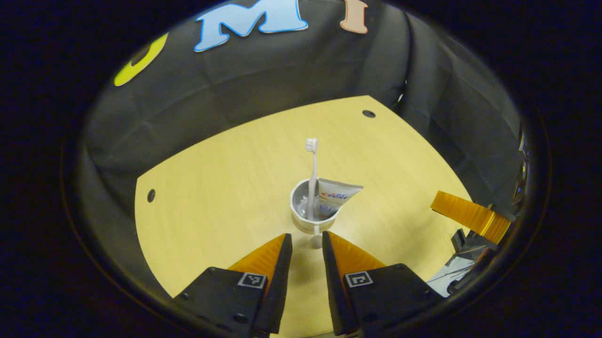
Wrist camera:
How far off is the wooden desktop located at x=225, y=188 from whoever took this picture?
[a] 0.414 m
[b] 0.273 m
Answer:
[a]
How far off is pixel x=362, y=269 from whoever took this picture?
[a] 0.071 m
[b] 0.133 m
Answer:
[a]
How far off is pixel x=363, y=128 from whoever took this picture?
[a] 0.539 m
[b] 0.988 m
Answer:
[a]
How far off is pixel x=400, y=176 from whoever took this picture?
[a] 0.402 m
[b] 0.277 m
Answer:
[a]
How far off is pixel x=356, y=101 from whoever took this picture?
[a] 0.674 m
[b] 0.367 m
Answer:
[a]
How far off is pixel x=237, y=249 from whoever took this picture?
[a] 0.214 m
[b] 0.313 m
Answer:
[b]
